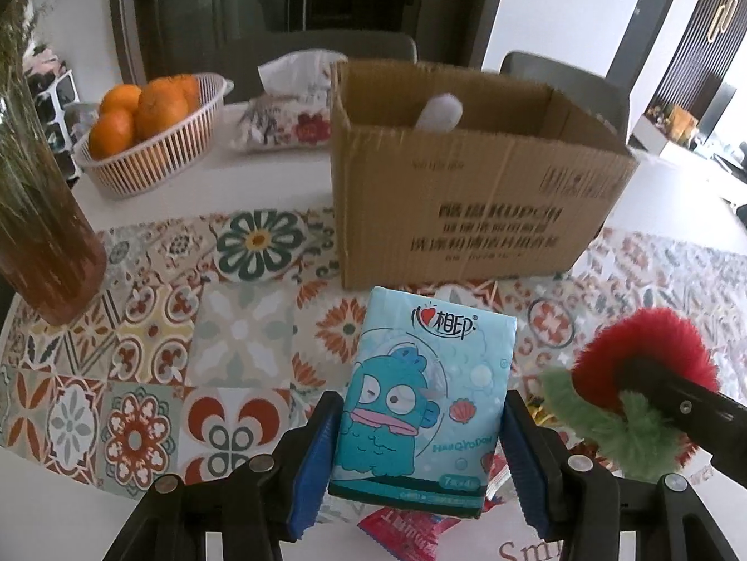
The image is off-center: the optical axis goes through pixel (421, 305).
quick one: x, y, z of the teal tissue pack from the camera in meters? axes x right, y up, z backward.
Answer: 0.004, -0.018, -0.106
